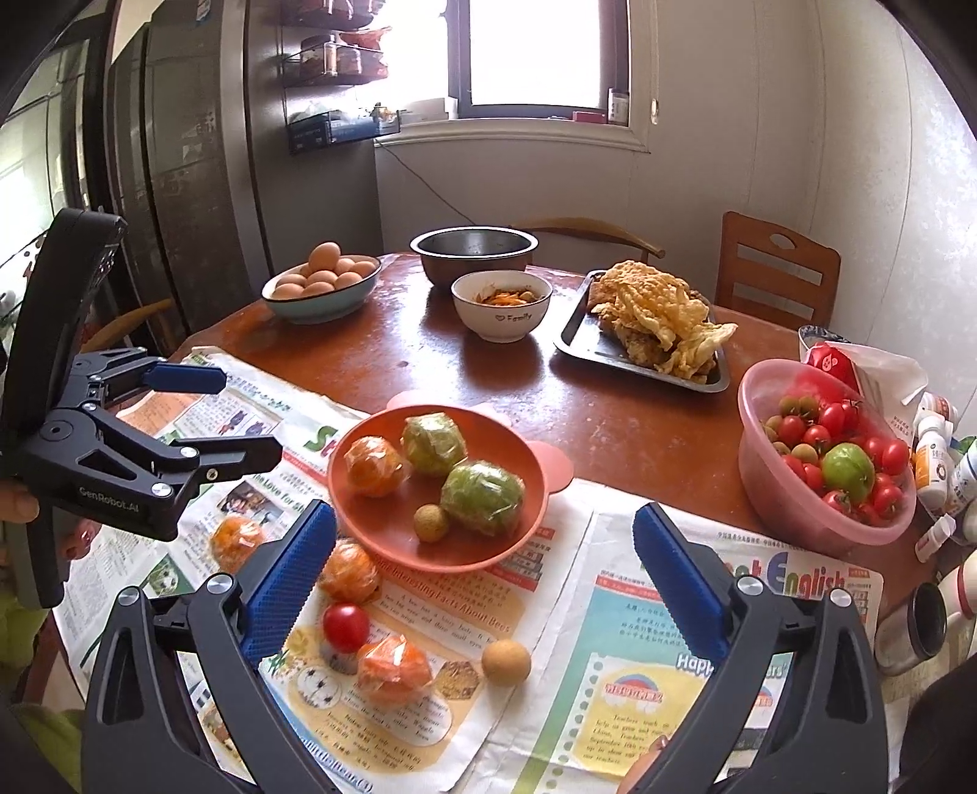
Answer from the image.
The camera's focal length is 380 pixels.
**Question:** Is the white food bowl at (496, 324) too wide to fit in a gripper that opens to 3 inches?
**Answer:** yes

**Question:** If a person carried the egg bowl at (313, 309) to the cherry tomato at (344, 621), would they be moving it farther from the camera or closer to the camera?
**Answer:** closer

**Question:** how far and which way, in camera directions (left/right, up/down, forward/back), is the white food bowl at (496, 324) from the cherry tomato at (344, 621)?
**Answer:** 3.5 inches to the right, then 7.9 inches up, then 8.7 inches forward

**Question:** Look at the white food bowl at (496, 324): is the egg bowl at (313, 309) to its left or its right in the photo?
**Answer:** left

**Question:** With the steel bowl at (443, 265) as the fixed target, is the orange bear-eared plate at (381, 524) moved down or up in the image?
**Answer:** up

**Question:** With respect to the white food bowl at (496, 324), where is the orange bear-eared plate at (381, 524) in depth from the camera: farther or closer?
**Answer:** closer

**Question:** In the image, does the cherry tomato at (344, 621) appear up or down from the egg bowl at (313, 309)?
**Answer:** down

